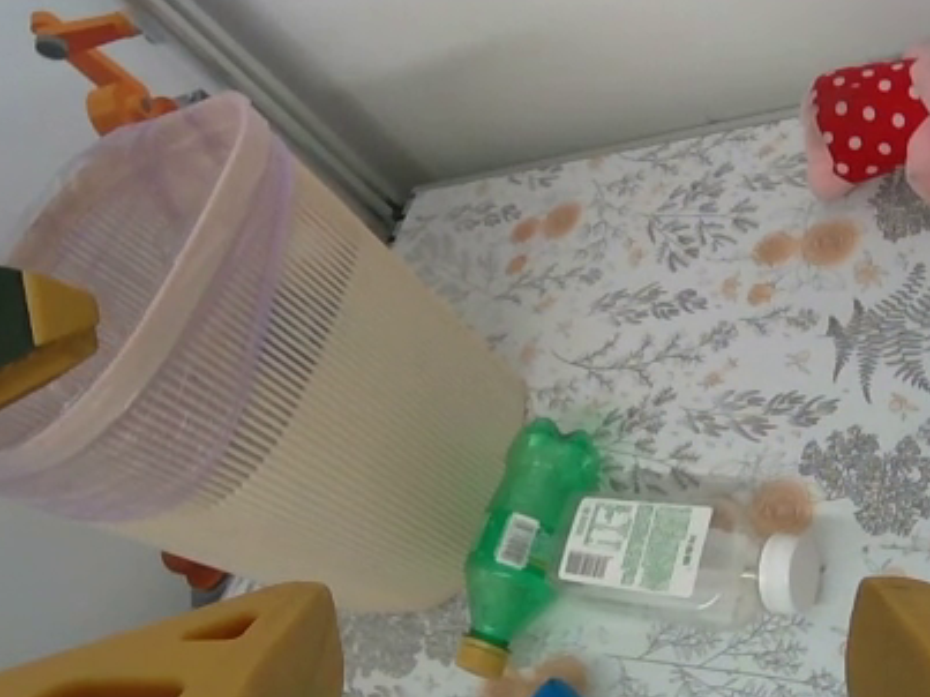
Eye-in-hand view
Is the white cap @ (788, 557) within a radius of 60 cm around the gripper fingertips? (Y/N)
Y
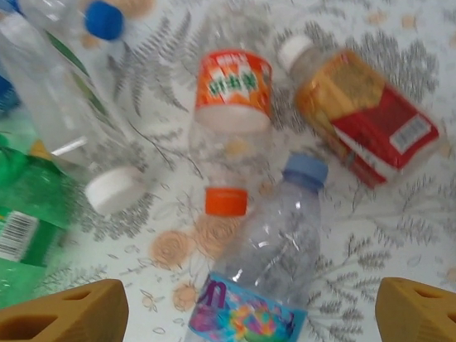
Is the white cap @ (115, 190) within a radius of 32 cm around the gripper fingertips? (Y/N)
Y
